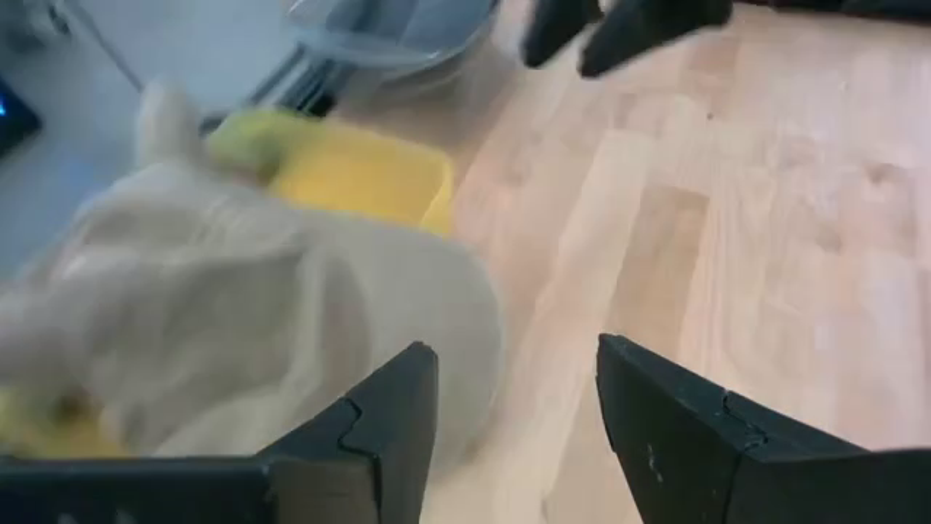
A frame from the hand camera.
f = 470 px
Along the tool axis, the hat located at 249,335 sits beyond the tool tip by 7.4cm.
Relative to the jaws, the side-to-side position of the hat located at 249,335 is 10.0cm left.
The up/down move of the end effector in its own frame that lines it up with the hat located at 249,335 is 3.6cm down.
